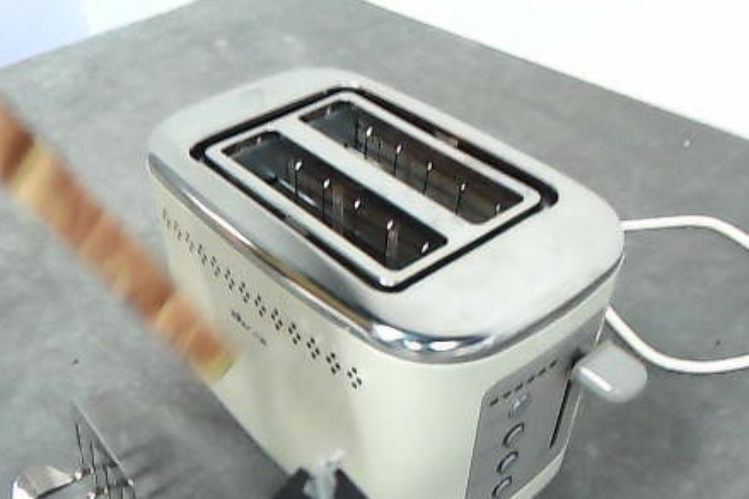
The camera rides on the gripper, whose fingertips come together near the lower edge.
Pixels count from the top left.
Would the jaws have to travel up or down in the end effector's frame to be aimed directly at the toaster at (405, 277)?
Down
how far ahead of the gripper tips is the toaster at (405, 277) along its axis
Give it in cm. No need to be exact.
Around 20 cm
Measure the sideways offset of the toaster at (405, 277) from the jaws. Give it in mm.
33 mm to the right
